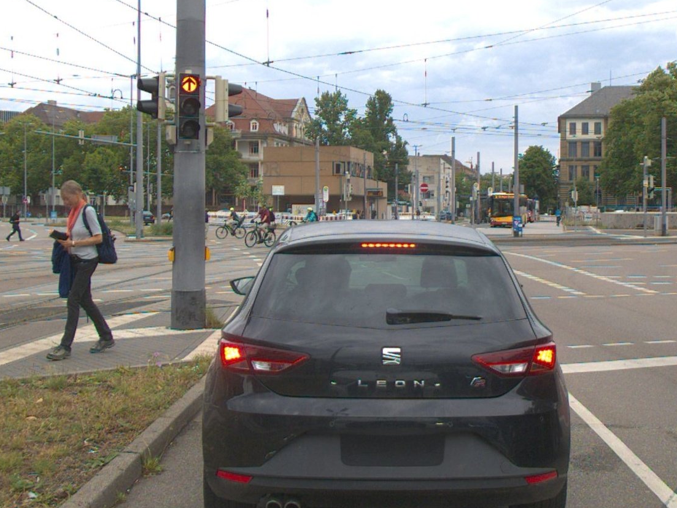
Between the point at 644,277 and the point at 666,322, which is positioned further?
the point at 644,277

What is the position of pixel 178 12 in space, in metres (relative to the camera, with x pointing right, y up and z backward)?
(-2.08, 3.00, -12.93)

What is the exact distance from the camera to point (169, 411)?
697 centimetres

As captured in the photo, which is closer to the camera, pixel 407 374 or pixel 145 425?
pixel 407 374

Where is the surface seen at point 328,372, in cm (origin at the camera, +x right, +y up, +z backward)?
(-4, -47, -420)

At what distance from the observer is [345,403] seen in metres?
4.18

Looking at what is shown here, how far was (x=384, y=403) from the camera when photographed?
13.9ft

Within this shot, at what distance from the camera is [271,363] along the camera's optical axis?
4273 millimetres

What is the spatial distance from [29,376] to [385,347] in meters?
5.56

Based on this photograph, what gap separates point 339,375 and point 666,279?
21.7 meters

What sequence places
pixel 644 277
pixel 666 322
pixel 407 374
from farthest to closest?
pixel 644 277, pixel 666 322, pixel 407 374

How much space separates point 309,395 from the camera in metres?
4.20

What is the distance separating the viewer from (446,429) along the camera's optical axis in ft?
13.5

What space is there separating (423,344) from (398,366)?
136 millimetres

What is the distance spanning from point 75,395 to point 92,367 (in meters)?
1.87

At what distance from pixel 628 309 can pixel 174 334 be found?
811cm

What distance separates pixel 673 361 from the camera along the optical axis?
10.6 m

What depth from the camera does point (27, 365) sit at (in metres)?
10.2

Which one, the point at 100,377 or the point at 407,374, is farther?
the point at 100,377

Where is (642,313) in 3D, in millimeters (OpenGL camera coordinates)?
(5014, -937, -16144)

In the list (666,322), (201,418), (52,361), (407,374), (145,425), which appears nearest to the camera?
(407,374)

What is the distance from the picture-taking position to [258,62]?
89.8 feet

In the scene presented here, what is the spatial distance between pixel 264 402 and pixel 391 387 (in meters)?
0.54
